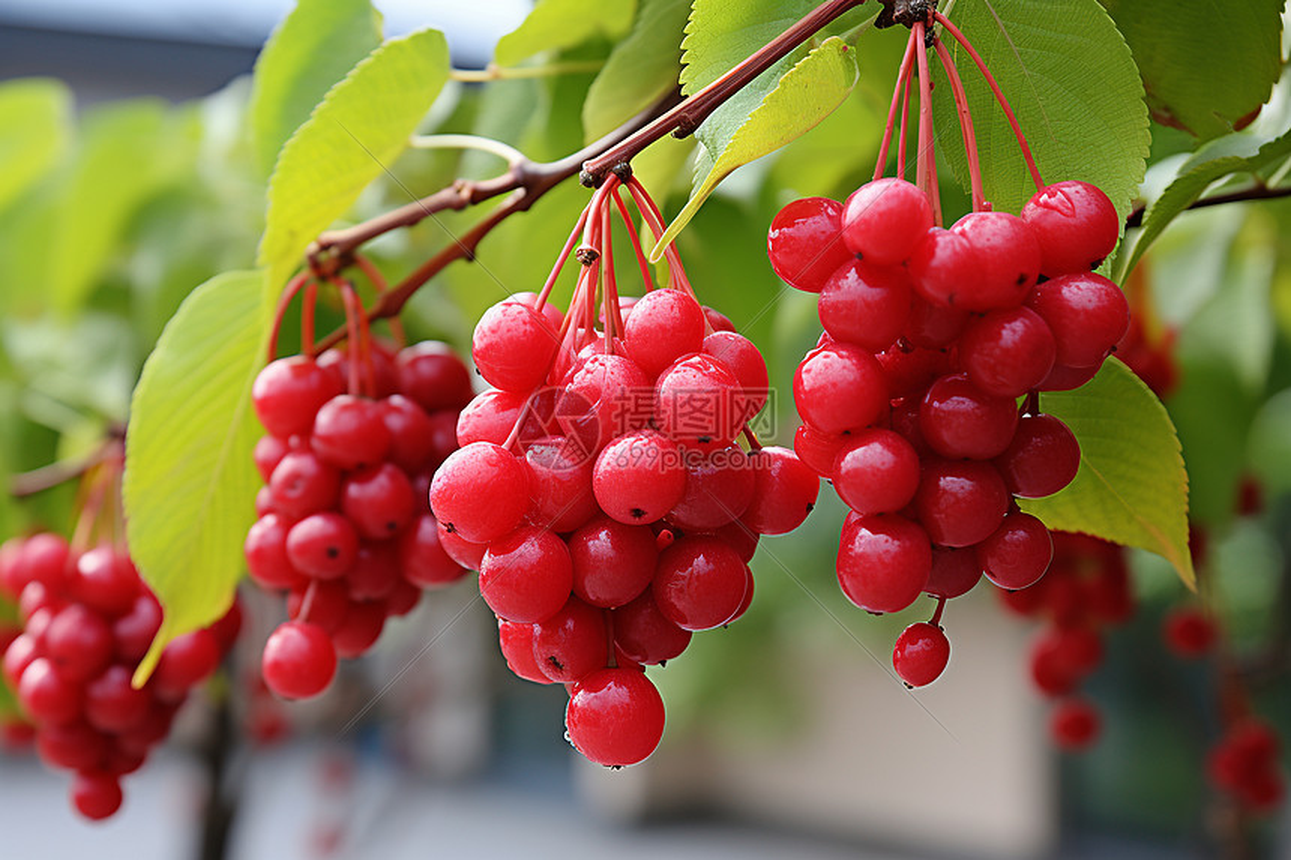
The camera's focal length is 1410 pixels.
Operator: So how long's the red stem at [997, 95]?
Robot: Roughly 2.0 centimeters
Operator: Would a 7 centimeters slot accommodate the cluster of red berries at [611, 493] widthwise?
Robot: Yes
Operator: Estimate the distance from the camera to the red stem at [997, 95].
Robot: Roughly 14.1 centimeters
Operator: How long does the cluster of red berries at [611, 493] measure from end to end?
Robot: Roughly 5.6 centimeters
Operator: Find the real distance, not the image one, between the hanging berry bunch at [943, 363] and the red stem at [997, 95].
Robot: Roughly 2.8 centimeters
